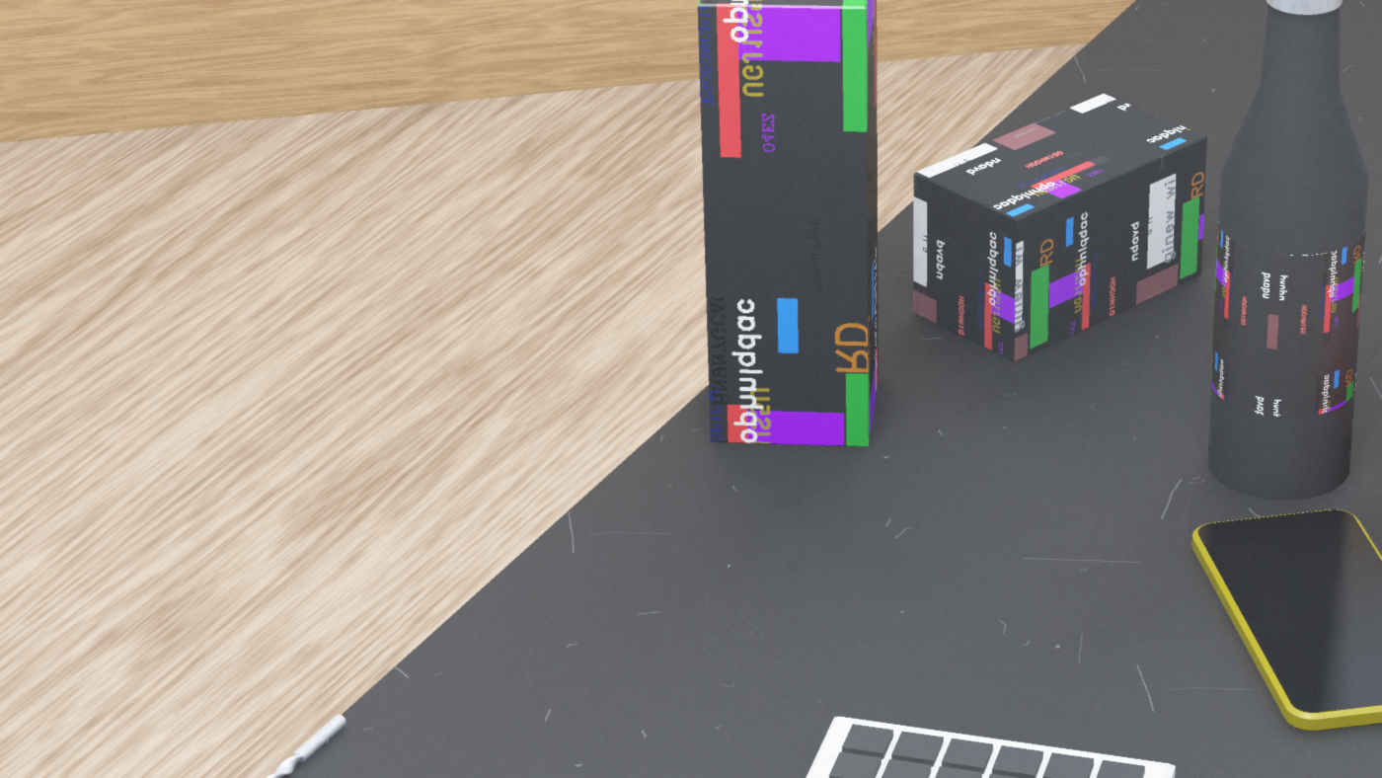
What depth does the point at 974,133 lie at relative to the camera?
393.2 centimetres

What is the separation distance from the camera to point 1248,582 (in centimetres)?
151.5

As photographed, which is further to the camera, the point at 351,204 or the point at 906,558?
the point at 351,204

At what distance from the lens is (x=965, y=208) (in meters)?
1.685

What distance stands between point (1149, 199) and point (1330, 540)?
23.6cm

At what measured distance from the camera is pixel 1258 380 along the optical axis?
156.2cm

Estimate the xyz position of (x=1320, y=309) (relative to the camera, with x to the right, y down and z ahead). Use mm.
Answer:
(256, -32, 1543)

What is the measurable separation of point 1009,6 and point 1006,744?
2742mm

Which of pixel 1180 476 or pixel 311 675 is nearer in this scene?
pixel 1180 476

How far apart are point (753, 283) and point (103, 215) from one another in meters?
2.309

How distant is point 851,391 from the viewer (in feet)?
5.317

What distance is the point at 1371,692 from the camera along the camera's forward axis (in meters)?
1.444

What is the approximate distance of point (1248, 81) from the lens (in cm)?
195.2

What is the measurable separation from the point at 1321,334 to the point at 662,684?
31.0 cm

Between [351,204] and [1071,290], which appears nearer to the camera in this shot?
[1071,290]

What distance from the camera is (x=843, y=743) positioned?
1.408m

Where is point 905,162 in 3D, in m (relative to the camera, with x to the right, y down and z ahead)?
(0.220, -0.232, 3.877)
